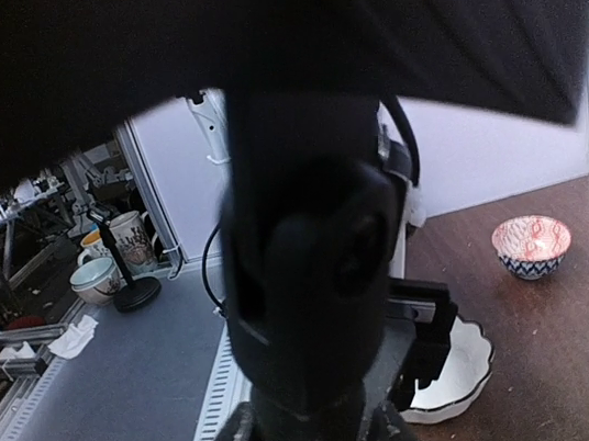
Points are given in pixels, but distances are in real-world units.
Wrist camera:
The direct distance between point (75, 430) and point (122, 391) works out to 3.9 inches.
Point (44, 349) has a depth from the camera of 24.6 inches.
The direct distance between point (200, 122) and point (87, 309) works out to 22.0 inches.
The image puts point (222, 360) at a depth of 19.5 inches.
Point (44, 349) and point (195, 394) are 16.9 inches apart.
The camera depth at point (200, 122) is 18.2 inches.
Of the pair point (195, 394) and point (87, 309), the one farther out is point (87, 309).
